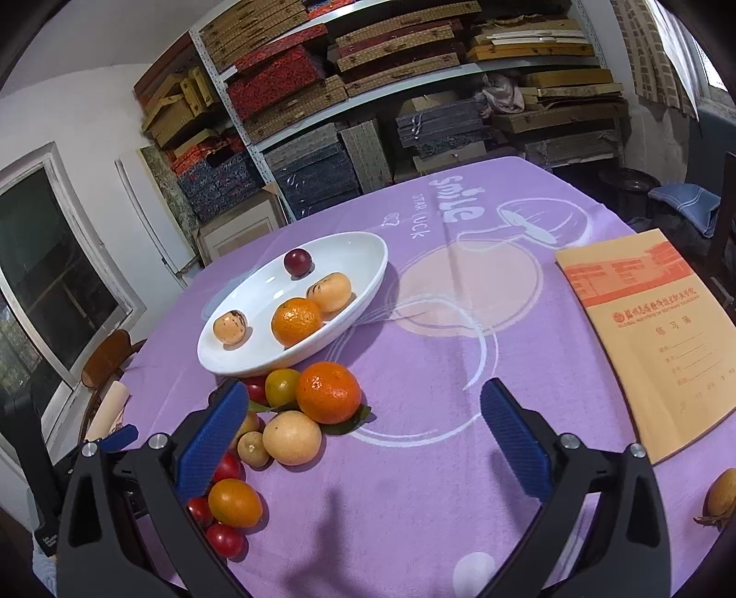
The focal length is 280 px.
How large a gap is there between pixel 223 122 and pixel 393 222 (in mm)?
1787

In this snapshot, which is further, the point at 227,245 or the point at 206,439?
the point at 227,245

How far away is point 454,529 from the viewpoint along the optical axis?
110 millimetres

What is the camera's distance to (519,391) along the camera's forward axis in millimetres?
160

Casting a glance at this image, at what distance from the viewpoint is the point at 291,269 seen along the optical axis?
393 mm

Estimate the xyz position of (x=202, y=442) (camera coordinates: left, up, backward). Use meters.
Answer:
(0.050, -0.044, -0.070)

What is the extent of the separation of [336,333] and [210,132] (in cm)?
178.8

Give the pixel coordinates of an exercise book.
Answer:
(653, 341)

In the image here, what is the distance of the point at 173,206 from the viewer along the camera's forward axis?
4.538ft

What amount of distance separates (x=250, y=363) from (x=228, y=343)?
6.0 centimetres

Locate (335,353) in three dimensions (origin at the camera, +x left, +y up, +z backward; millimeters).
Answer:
(27, -48, -264)

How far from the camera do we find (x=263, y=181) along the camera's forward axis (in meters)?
1.383

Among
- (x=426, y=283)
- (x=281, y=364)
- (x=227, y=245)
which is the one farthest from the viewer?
(x=227, y=245)

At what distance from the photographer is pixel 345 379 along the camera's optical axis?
0.626 feet

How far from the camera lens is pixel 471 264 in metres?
0.286

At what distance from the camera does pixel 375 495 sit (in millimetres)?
145

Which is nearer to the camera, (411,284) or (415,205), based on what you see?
(411,284)

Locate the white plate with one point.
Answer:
[368,281]

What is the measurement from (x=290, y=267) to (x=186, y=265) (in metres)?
1.451
